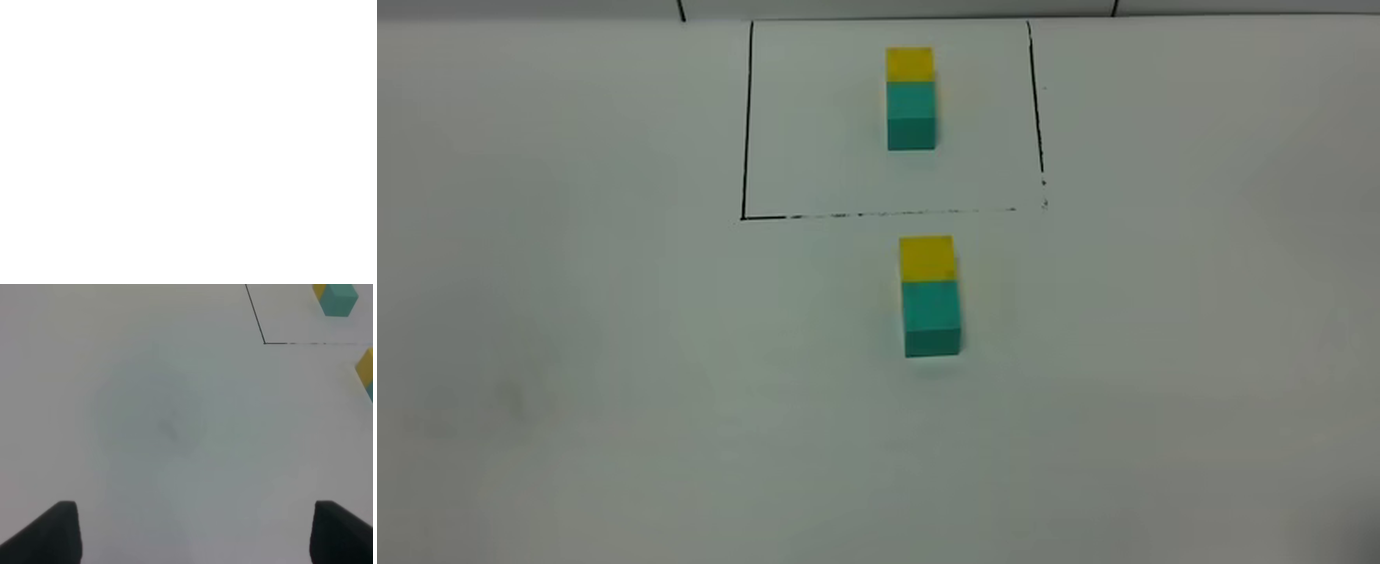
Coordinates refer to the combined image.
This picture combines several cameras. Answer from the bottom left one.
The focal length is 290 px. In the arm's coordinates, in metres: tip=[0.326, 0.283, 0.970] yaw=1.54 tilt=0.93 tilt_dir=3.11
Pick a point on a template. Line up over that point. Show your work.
Template: pixel (336, 298)
Where the gripper would land: (191, 556)
Offset right in the image: about 0.182 m
Offset up in the image: about 0.287 m
Image right, in the arm's axes = (cos(yaw), sin(yaw)) = (cos(1.54), sin(1.54)) = (0.031, 1.000)
Image up, in the arm's axes = (-sin(yaw), cos(yaw)) = (-1.000, 0.031)
Move = offset right * image right + offset up * image up = 0.182 * (0.031, 1.000) + 0.287 * (-1.000, 0.031) = (-0.281, 0.191) m
Goal = tip + move = (0.326, 0.283) + (-0.281, 0.191) = (0.045, 0.474) m
Length of the move = sqrt((-0.281)^2 + 0.191^2) = 0.340 m
Lined up already (within 0.02 m)? 0.340 >= 0.02, so no
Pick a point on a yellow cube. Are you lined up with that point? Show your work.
Yellow cube: pixel (366, 367)
Where the gripper would land: (191, 556)
Offset right in the image: about 0.185 m
Offset up in the image: about 0.177 m
Image right, in the arm's axes = (cos(yaw), sin(yaw)) = (cos(1.54), sin(1.54)) = (0.031, 1.000)
Image up, in the arm's axes = (-sin(yaw), cos(yaw)) = (-1.000, 0.031)
Move = offset right * image right + offset up * image up = 0.185 * (0.031, 1.000) + 0.177 * (-1.000, 0.031) = (-0.171, 0.190) m
Goal = tip + move = (0.326, 0.283) + (-0.171, 0.190) = (0.155, 0.473) m
Length of the move = sqrt((-0.171)^2 + 0.190^2) = 0.256 m
Lined up (within 0.02 m)? 0.256 >= 0.02, so no
